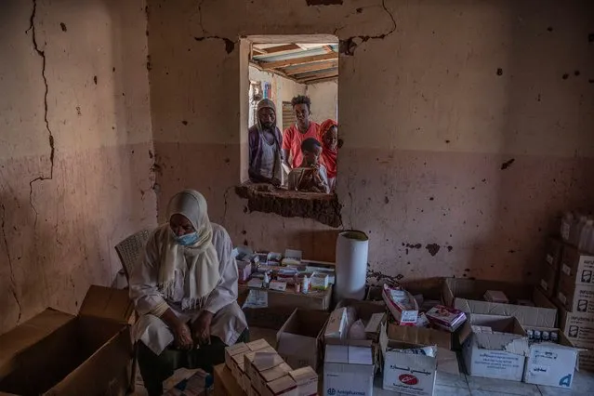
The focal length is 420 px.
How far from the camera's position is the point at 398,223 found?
115 inches

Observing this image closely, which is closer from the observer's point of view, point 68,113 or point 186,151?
point 68,113

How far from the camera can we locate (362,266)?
9.29ft

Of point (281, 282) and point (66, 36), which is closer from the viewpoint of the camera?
point (66, 36)

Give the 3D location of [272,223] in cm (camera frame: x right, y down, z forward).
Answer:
(-18, 19, 314)

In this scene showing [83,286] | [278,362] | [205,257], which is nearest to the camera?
[278,362]

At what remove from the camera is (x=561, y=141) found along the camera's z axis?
2615 millimetres

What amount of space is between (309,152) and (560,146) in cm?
187

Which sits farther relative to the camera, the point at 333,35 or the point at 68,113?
the point at 333,35

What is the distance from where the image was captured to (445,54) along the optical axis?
2654mm

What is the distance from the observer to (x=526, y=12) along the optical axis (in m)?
2.52

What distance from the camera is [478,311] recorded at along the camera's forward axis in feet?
8.42

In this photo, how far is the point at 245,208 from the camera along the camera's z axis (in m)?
3.15

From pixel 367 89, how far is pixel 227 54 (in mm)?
997

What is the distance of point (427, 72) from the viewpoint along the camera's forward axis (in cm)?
270

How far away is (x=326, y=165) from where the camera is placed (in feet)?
12.7

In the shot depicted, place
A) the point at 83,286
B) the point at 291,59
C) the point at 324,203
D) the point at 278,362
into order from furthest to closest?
the point at 291,59
the point at 324,203
the point at 83,286
the point at 278,362

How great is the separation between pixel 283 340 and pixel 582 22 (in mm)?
2498

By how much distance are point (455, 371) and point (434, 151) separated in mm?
1332

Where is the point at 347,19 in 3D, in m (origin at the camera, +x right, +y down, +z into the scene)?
(0.32, -1.15, 2.74)

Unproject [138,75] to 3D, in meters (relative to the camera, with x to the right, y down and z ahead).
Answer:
(-1.11, -0.85, 2.96)

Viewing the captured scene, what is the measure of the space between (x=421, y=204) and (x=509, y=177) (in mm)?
571

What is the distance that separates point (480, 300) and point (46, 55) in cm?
290
